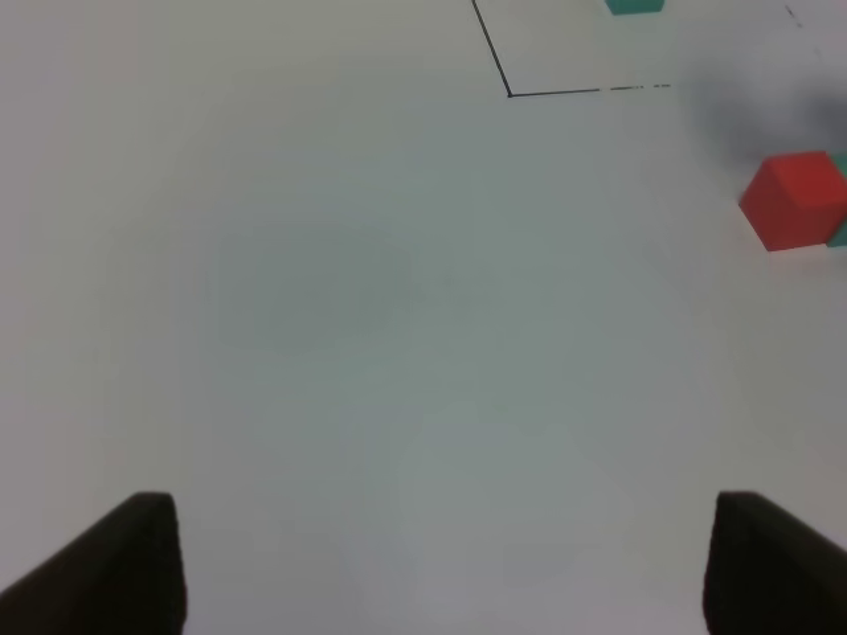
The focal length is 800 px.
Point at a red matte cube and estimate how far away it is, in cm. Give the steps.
Position in the image: (792, 204)
Endpoints: (787, 155), (801, 247)
Size in pixels = sqrt((801 - 787)^2 + (247 - 155)^2) = 93 px
Actual size ≈ 4.4 cm
Distance from the camera = focal length * actual size / size in pixels = 800 * 4.4 / 93 = 37.8 cm
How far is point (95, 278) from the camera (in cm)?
34.6
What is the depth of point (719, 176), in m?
0.414
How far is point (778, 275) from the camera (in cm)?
37.8
